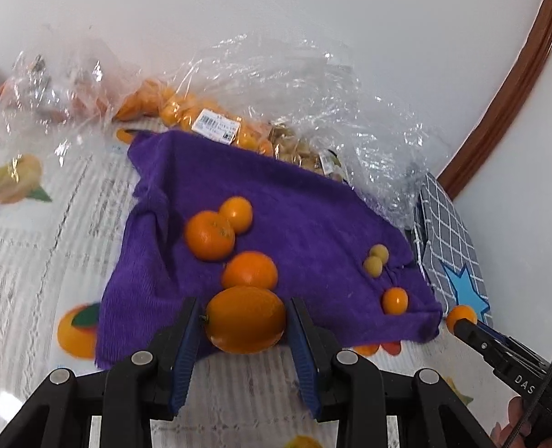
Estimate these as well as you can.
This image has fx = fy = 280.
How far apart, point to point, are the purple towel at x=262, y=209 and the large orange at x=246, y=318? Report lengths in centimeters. About 21.1 cm.
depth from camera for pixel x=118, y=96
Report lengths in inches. Its depth is about 10.7 in.
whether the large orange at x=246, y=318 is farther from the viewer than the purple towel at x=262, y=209 no
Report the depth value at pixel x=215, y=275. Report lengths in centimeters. I'd estimate 22.2 cm.
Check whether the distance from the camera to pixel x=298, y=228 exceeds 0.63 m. no
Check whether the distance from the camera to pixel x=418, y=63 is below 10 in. no
